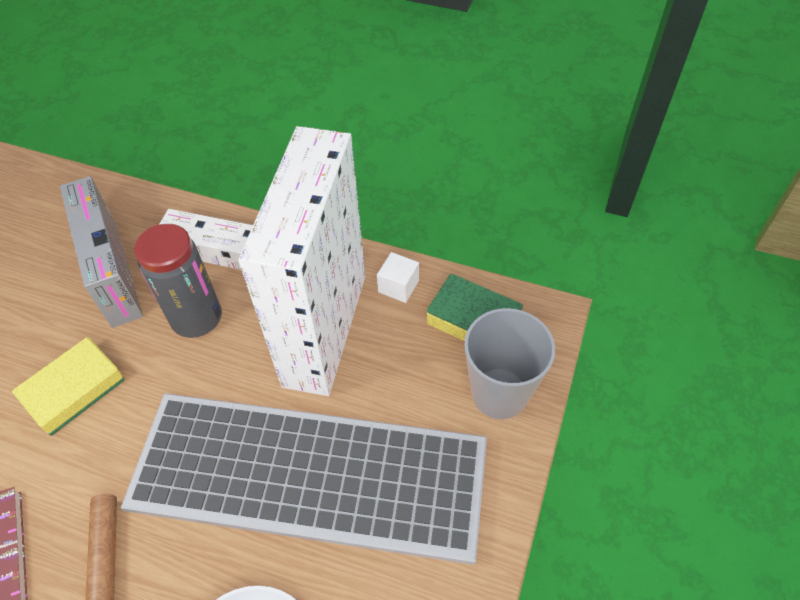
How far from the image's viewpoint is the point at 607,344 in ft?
5.690

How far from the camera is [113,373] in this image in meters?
0.785

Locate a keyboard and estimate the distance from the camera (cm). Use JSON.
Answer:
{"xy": [312, 477], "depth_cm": 72.1}

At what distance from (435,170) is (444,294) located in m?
1.306

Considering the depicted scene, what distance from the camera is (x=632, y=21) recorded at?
247.1 centimetres

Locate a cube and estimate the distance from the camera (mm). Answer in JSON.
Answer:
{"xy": [398, 277], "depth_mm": 837}

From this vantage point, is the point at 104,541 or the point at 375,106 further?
the point at 375,106

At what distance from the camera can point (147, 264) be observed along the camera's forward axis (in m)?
0.723

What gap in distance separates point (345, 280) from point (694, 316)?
50.44 inches

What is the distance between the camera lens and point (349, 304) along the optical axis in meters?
0.818

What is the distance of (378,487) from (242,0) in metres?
2.337

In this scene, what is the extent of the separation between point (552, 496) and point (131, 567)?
1033 millimetres

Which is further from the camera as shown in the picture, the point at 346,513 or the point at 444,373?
the point at 444,373

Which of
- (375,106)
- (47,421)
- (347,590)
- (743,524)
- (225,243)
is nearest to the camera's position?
(347,590)

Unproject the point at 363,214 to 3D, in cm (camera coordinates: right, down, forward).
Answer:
(-10.3, -24.0, 198.9)

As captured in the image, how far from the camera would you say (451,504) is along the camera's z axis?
2.306ft

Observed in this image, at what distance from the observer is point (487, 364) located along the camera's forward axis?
31.14 inches

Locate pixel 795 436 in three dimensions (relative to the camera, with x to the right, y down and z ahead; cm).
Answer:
(88.9, 30.7, 158.9)

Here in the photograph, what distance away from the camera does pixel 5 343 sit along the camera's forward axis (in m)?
0.840
